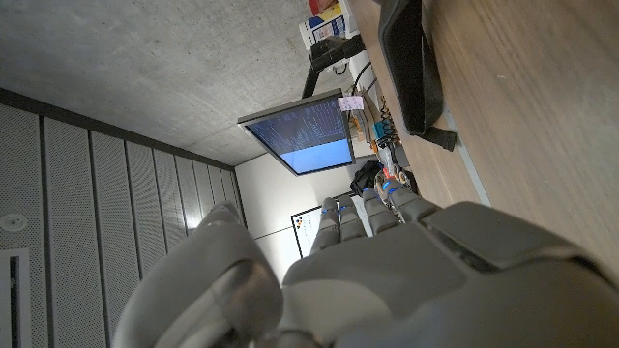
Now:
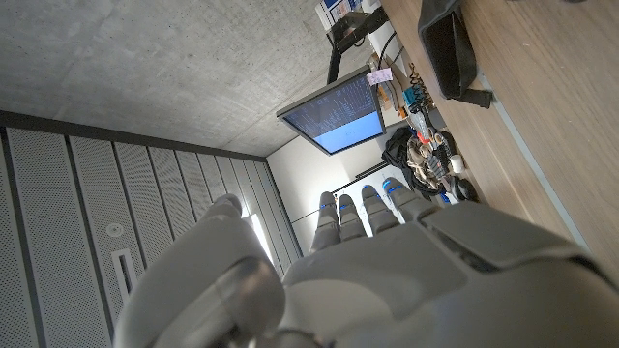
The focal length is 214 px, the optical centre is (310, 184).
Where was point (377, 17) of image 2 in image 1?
[355, 44]
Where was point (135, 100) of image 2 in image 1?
[81, 74]
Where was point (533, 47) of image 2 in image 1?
[510, 81]
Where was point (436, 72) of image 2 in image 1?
[400, 99]
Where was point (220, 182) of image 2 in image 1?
[174, 184]
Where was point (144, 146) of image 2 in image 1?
[85, 129]
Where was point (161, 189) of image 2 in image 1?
[95, 182]
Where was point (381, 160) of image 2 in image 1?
[349, 190]
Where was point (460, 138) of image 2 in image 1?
[422, 182]
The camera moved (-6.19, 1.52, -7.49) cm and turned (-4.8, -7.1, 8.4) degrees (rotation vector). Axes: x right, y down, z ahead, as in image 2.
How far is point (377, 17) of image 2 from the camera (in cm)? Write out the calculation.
In image 1: (355, 44)
Lens distortion: small, but non-square pixels can throw off triangulation
Depth by eye: about 68.0 cm
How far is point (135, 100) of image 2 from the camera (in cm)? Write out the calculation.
In image 1: (81, 74)
Lens distortion: small, but non-square pixels can throw off triangulation
Depth by eye: about 125.5 cm
